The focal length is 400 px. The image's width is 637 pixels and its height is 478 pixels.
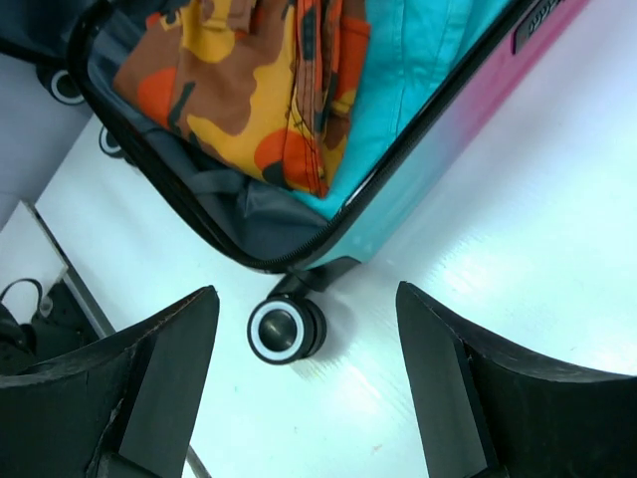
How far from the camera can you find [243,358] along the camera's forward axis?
1.228 feet

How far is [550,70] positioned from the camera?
30.7cm

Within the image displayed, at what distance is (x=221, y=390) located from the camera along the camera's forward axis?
1.235 ft

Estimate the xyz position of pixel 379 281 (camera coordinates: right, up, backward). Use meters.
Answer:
(0.050, -0.033, -0.332)

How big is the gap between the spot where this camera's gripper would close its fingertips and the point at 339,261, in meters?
0.159

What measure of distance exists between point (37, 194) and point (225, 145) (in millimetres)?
491

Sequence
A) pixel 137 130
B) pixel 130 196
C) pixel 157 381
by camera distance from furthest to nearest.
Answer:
pixel 130 196 > pixel 137 130 > pixel 157 381

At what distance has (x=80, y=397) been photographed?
6.4 cm

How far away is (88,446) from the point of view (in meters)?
0.067

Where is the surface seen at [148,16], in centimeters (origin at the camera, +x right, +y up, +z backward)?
(-19.3, 25.3, -43.7)

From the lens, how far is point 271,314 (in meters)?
0.313

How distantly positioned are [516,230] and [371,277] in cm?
11.8

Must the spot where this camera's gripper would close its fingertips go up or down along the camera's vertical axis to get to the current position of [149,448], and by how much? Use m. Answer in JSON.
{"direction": "down", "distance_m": 0.028}

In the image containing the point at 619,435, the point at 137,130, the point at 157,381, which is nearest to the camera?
the point at 619,435

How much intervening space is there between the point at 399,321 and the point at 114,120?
1.082 ft

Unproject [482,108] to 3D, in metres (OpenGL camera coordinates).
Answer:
(0.115, 0.095, -0.277)

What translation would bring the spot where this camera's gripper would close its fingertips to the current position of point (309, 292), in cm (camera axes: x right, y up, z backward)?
(-0.5, -2.6, -20.6)

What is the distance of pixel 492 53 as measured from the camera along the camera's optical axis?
0.221 m

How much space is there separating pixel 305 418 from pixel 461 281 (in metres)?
0.174

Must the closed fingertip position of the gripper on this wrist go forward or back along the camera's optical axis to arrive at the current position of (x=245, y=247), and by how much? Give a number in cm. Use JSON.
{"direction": "forward", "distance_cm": 12.5}

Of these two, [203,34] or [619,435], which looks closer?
[619,435]

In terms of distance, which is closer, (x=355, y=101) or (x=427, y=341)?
(x=427, y=341)

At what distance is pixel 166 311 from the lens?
0.376 ft

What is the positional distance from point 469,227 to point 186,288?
0.293m

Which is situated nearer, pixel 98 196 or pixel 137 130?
pixel 137 130

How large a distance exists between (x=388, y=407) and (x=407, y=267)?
112 millimetres

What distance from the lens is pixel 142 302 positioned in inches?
17.75
